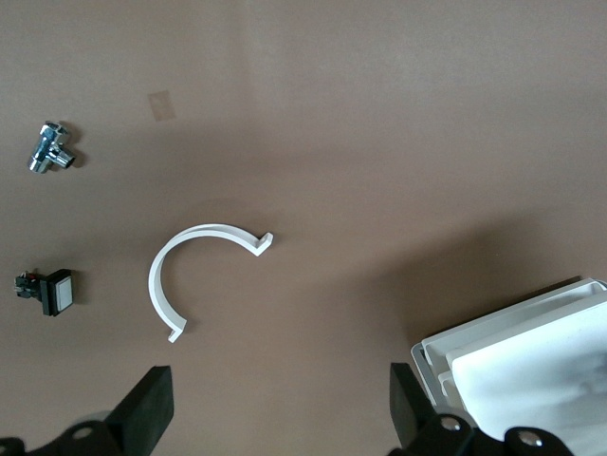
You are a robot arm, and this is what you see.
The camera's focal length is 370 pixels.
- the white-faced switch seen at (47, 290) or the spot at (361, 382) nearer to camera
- That's the white-faced switch seen at (47, 290).
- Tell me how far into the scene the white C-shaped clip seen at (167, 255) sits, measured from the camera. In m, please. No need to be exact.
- Estimated at 0.46 m.
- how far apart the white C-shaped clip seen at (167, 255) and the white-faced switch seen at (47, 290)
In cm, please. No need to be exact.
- Best guess: 14 cm.
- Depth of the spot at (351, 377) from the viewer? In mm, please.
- The spot at (351, 377) sits about 552 mm away.
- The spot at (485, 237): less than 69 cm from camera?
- yes
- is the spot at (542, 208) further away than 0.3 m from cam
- yes
